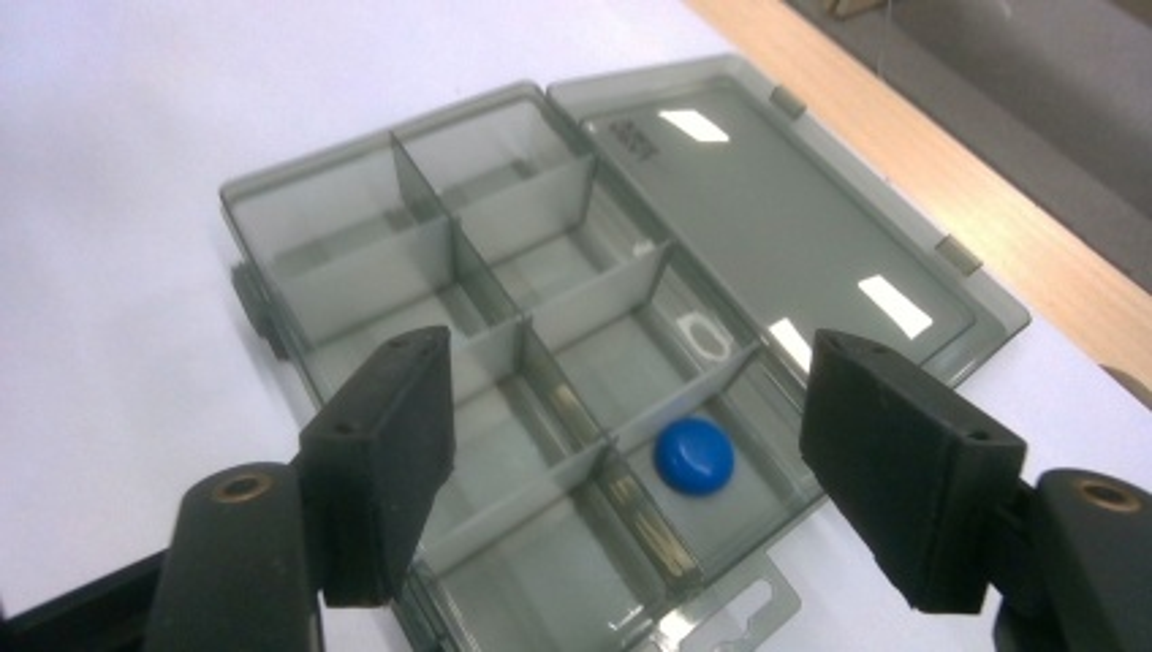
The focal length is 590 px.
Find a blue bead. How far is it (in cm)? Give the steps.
Position in the image: (694, 455)
Opposite edges: (656, 456), (732, 456)
Size in the image = 732 - 656 = 76 px
Real size: about 2.7 cm
Depth = focal length * real size / size in the image = 590 * 2.7 / 76 = 21.0 cm
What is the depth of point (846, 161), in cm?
29.5
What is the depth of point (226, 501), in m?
0.06
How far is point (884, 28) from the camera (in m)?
1.67
